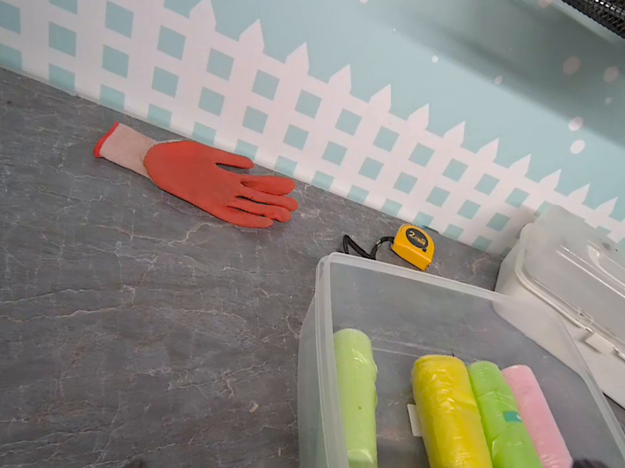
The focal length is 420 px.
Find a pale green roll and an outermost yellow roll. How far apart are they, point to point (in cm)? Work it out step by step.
Pale green roll: pixel (352, 347), depth ≈ 37.3 cm
Outermost yellow roll: pixel (453, 436), depth ≈ 36.3 cm
Gap across the image ≈ 11.1 cm
Depth gap = 37.3 - 36.3 = 1.0 cm
Straight-line distance = √(gap across the image² + depth gap²) = √(11.1² + 1.0²) = 11.1 cm
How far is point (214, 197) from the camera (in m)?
0.487
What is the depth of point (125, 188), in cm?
45.5
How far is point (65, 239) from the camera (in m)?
0.382
